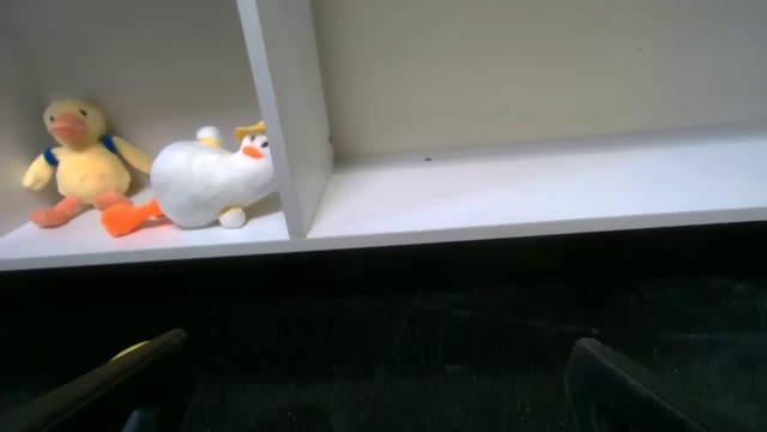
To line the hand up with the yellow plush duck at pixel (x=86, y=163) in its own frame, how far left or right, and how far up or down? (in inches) Left: 12.0 in, down: 2.5 in
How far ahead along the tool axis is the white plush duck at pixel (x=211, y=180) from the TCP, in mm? 224 mm
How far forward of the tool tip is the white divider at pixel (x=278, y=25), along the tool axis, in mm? 248 mm
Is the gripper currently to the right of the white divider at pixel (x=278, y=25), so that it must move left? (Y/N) Y
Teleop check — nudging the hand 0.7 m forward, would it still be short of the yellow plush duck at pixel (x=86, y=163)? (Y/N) N
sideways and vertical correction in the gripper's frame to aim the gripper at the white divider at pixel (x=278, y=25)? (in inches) Left: 3.2 in, up: 2.5 in
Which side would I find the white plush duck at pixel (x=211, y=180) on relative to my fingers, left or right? Left
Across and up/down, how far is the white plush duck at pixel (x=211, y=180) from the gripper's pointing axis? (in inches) Left: 5.7 in, down: 2.0 in
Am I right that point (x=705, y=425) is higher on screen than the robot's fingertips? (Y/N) N
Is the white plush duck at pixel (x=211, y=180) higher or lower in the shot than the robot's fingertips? Higher
